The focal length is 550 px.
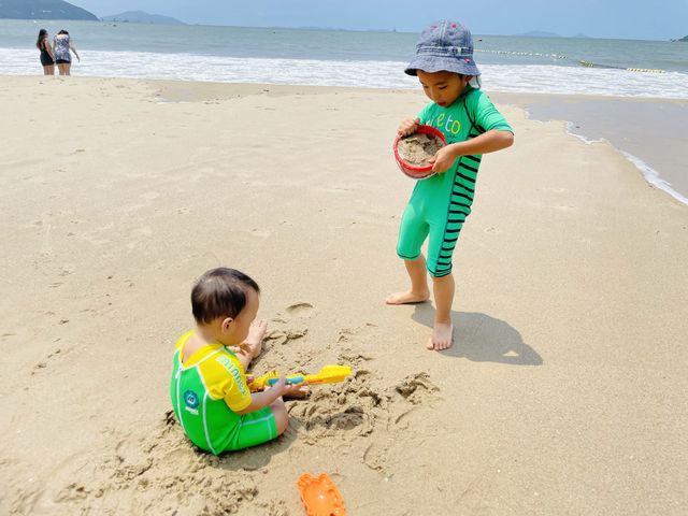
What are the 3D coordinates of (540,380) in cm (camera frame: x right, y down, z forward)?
(82, 51, 230)

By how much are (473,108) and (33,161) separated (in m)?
4.35

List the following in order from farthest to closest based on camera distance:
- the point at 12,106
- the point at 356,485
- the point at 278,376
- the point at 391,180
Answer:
the point at 12,106 → the point at 391,180 → the point at 278,376 → the point at 356,485

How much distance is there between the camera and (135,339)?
2.56 meters

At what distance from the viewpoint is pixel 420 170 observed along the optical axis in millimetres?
2361

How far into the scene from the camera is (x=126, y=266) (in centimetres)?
326

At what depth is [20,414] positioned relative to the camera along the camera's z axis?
2.05m

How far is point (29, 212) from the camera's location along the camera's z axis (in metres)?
3.94

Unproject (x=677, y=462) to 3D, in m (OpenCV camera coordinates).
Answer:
(1.14, 0.70, 1.87)

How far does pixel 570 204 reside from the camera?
4418 mm

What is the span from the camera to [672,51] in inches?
1720

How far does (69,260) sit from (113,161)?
2.15m

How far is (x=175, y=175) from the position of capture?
4.84 metres

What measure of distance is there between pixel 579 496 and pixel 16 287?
2875 millimetres

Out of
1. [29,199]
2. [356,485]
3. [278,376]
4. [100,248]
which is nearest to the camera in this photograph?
[356,485]

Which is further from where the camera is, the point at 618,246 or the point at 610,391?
the point at 618,246

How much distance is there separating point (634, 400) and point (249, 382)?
1.52m

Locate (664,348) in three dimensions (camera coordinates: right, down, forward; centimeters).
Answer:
(148, 42, 254)

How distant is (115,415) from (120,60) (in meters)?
18.1

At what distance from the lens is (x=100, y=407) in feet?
6.89

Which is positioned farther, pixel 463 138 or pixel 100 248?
pixel 100 248

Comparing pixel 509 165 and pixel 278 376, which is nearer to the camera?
pixel 278 376

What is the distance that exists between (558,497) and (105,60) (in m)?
19.1
